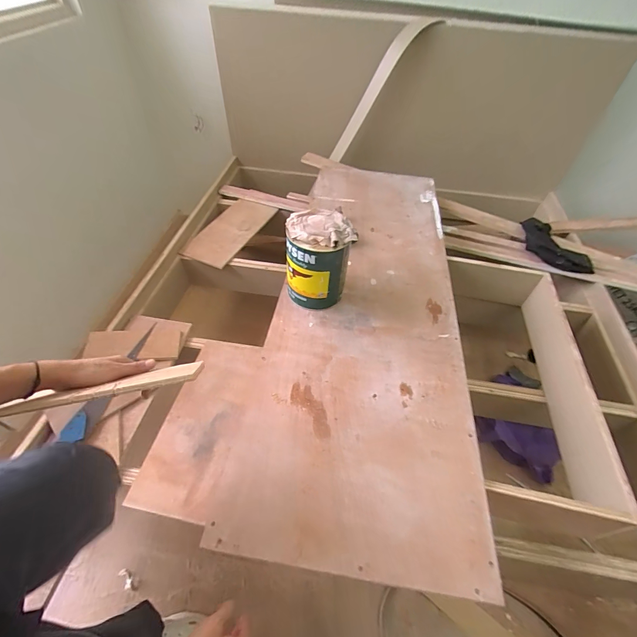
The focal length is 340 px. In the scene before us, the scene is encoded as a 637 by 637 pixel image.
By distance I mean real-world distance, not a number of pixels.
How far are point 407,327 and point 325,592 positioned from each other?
851 millimetres

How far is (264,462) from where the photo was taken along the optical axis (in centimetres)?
65.7

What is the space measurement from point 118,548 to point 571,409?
1.363m

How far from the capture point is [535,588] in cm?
103.2

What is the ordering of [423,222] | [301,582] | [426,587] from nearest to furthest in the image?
[426,587] → [301,582] → [423,222]

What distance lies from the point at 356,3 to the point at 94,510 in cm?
158.4

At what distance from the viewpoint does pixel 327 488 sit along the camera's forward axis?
62.9 centimetres

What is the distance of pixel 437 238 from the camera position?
120.5 centimetres

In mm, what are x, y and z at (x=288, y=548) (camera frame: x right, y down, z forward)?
(-50, 383, 562)

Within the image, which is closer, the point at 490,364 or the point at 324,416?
the point at 324,416

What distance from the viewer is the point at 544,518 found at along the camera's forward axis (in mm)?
716

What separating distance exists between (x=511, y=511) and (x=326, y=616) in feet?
2.188

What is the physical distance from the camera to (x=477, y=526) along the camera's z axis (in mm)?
606

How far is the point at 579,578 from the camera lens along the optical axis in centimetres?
101.2

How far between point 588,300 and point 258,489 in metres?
1.319

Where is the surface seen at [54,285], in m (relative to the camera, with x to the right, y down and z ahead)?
(-1.495, -0.184, 1.912)

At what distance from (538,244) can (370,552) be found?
1.207 meters

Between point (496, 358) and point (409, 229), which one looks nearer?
point (409, 229)

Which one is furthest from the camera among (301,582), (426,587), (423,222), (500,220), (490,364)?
(490,364)

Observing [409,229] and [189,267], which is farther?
[189,267]

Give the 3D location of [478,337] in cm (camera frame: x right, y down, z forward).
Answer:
(73.3, 8.7, 155.0)

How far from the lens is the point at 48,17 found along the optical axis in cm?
114.7

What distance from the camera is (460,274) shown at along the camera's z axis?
3.887ft
